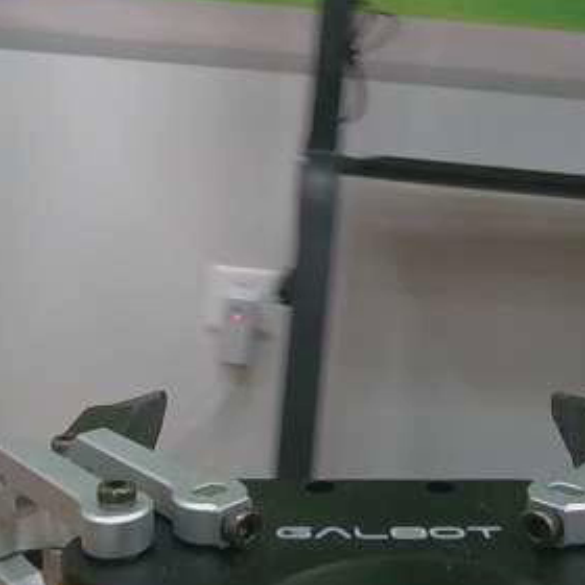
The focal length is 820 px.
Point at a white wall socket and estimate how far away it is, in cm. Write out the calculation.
Pixel: (230, 283)
Edge pixels: (204, 296), (273, 301)
Span in the image = sqrt((273 - 204)^2 + (301 - 296)^2) = 69 px
Real span: about 9.0 cm
Depth = focal length * real span / span in the image = 820 * 9.0 / 69 = 107.0 cm
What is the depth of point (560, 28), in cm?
104.5
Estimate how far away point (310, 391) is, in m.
0.778
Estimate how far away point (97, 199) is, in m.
1.072
